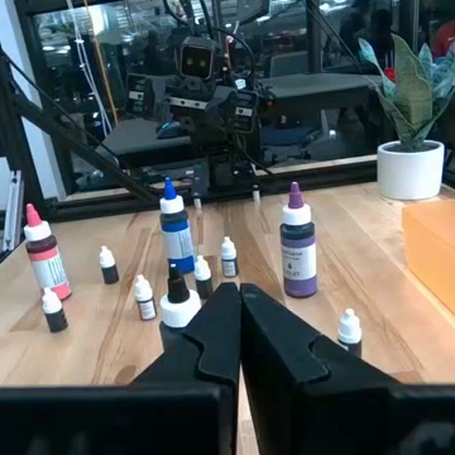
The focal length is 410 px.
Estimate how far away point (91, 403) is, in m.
0.04
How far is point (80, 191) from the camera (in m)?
0.88
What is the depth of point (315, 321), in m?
0.38
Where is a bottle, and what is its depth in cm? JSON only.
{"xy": [298, 240], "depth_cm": 40.5}
